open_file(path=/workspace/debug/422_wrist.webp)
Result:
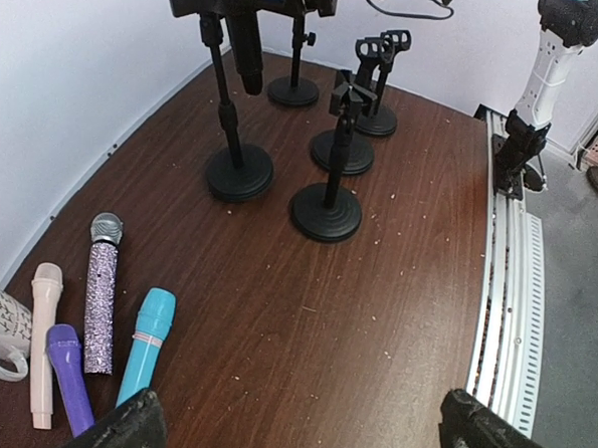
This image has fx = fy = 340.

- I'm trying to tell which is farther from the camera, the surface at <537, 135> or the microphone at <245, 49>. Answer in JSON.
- {"value": "surface at <537, 135>"}
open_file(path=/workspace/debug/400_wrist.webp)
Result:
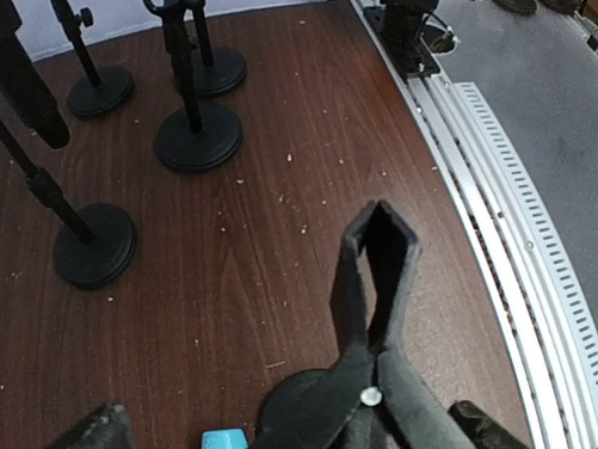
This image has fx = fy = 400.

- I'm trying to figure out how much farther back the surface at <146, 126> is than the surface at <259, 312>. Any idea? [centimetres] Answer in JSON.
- {"value_cm": 12.7}
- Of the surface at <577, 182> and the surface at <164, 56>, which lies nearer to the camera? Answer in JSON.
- {"value": "surface at <577, 182>"}
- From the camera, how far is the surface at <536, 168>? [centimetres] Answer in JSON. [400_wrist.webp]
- {"value_cm": 48.9}
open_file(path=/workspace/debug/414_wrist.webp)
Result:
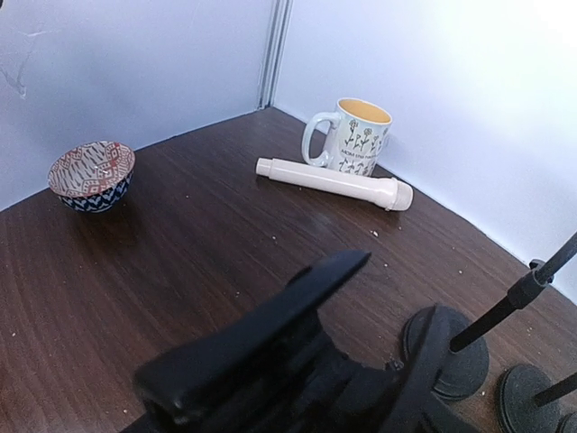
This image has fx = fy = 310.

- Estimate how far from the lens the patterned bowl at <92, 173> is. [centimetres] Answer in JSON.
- {"value_cm": 35.8}
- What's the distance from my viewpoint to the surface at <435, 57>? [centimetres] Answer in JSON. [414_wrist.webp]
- {"value_cm": 42.9}
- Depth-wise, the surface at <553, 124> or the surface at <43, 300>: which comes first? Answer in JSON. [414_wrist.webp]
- {"value": "surface at <43, 300>"}
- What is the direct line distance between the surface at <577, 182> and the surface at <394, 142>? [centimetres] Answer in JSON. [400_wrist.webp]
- {"value_cm": 27.7}
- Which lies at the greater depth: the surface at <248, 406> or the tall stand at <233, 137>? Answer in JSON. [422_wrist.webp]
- {"value": "tall stand at <233, 137>"}
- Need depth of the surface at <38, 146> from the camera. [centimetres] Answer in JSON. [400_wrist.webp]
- {"value_cm": 52.2}
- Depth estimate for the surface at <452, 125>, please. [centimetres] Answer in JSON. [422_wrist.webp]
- {"value_cm": 70.7}
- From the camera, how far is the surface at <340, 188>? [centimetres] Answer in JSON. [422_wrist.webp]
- {"value_cm": 54.2}
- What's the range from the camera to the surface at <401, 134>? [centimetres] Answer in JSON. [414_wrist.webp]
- {"value_cm": 53.3}
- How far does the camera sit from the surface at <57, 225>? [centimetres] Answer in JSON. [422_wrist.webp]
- {"value_cm": 48.4}
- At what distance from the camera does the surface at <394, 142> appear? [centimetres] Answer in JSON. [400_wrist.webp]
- {"value_cm": 50.9}
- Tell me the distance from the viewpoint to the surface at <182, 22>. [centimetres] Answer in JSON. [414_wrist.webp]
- {"value_cm": 42.7}
